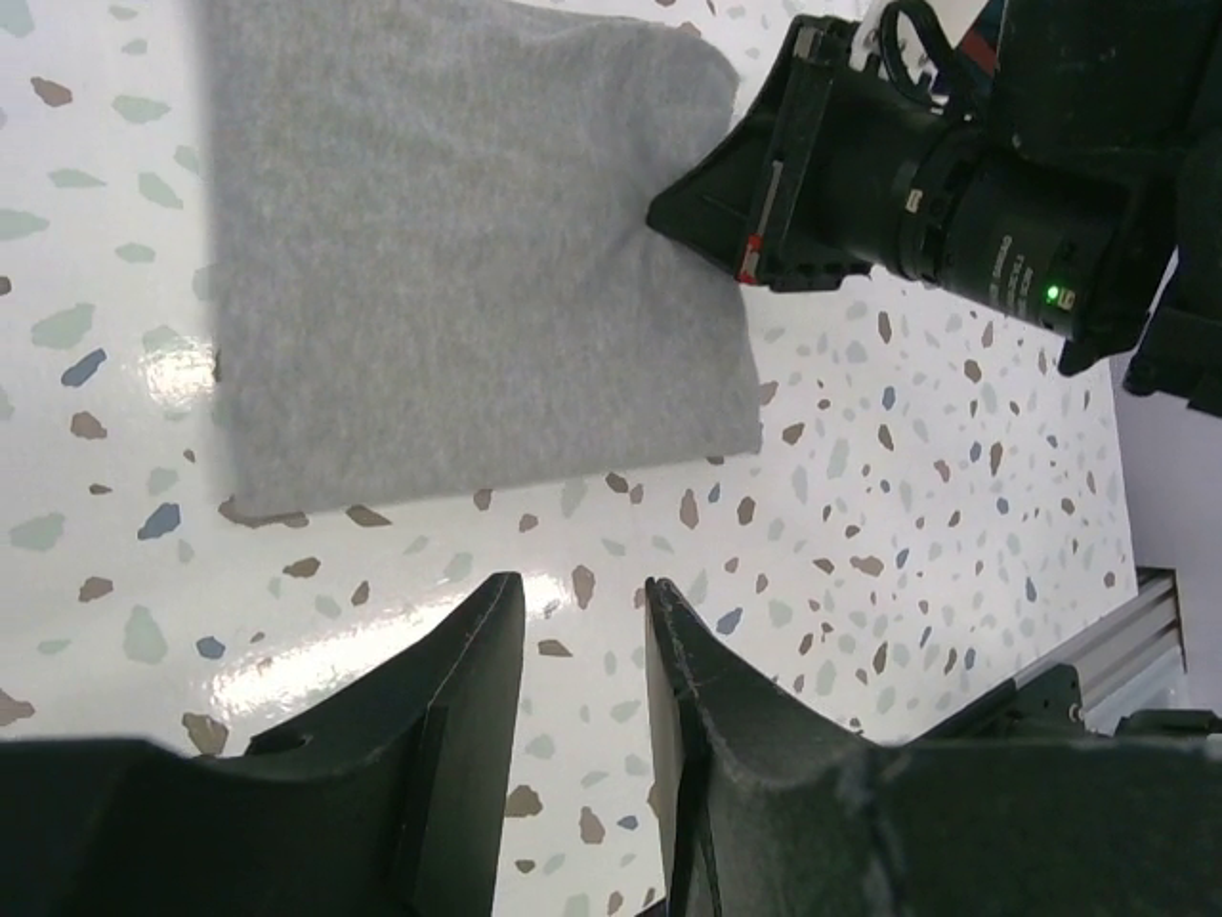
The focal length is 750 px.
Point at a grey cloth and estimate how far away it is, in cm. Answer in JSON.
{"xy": [455, 314], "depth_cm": 32.4}
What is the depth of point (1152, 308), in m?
0.236
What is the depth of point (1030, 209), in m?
0.230
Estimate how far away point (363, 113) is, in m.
0.304
